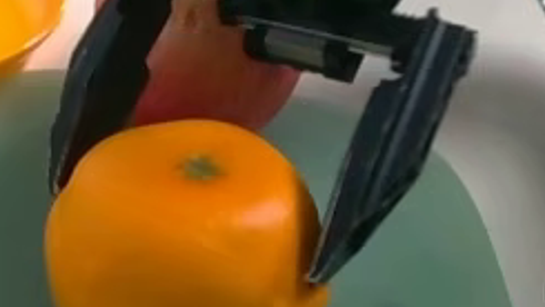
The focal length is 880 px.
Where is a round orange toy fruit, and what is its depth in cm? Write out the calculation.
Pixel: (183, 223)
Endpoints: (47, 271), (314, 242)
Span in the image = sqrt((314 - 47)^2 + (271 - 242)^2) = 269 px
True span ≈ 6.5 cm
Depth = focal length * true span / span in the image = 880 * 6.5 / 269 = 21.3 cm
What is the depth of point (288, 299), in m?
0.208
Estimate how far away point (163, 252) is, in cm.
19.9
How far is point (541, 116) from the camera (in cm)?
38.9
